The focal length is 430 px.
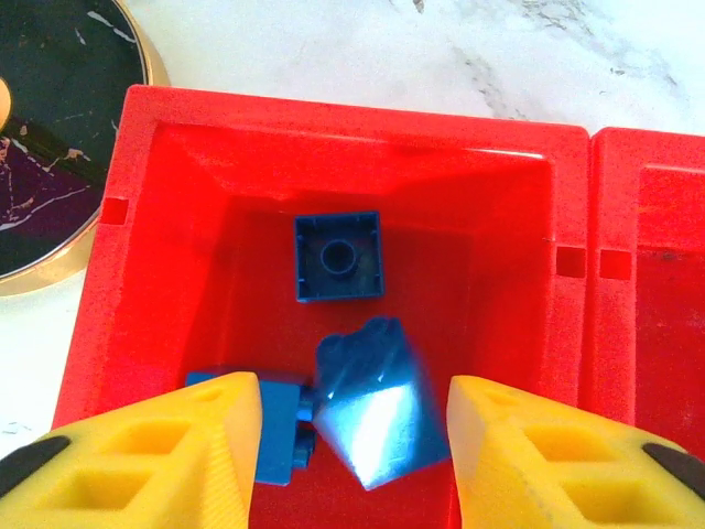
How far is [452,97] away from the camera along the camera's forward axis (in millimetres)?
193

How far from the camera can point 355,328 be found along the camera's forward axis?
0.576 feet

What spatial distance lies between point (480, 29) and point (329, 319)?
149 mm

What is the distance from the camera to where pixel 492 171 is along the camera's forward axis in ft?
0.374

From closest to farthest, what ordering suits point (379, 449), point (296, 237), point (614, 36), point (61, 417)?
point (61, 417) → point (379, 449) → point (296, 237) → point (614, 36)

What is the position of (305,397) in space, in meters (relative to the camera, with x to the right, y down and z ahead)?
(-0.015, 0.046, 0.146)

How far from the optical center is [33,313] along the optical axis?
18.5 centimetres

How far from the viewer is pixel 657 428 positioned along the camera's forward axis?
0.163 m

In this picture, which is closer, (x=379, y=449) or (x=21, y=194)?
(x=379, y=449)

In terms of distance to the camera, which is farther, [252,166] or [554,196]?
[252,166]

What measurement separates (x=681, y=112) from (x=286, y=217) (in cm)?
17.8

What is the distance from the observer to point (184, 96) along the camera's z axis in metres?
0.112

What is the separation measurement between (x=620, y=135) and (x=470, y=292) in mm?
84

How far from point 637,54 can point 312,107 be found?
170mm

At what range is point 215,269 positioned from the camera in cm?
16.3

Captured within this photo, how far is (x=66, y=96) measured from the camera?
17.9 centimetres

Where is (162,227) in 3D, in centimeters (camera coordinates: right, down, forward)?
(-5.3, -1.0, 12.1)

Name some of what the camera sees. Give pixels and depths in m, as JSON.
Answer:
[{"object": "square blue brick", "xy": [337, 257], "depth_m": 0.166}]
